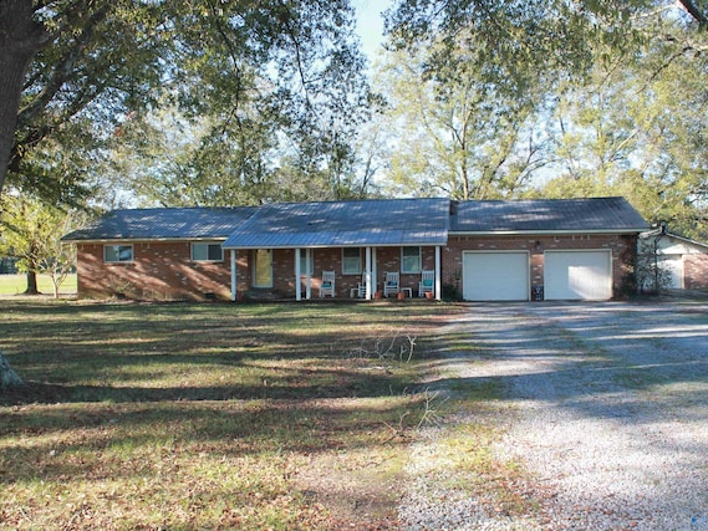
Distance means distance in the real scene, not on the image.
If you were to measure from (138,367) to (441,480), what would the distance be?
5874mm

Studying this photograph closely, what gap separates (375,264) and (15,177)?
38.6ft

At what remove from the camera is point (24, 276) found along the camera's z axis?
5886 cm

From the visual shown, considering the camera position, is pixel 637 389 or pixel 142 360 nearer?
pixel 637 389

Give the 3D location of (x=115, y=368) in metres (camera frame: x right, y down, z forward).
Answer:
(-3.44, 1.49, 8.56)

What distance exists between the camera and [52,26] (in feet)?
23.2

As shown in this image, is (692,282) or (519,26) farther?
(692,282)

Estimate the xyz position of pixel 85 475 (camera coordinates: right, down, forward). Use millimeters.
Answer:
(-1916, 1499, 4228)

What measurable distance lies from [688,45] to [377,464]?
1613 cm

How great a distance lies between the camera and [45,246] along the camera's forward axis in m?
27.7

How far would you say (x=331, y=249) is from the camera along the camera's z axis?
2293cm

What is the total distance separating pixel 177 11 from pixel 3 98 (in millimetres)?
2545

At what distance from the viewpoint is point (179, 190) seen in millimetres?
36441

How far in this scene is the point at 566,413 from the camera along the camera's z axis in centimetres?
578

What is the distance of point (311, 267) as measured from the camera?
23.2 metres

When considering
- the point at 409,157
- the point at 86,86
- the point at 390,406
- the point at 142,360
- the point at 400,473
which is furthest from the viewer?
the point at 409,157

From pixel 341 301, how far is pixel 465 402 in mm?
15027

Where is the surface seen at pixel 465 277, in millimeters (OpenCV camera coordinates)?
(4081, 454, 21873)

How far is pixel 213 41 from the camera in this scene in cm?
906

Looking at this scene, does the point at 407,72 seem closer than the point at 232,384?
No

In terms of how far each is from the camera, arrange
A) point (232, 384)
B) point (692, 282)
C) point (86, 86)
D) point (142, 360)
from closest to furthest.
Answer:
point (232, 384) < point (142, 360) < point (86, 86) < point (692, 282)

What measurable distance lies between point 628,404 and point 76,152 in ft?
48.0

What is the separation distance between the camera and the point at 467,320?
1494 cm
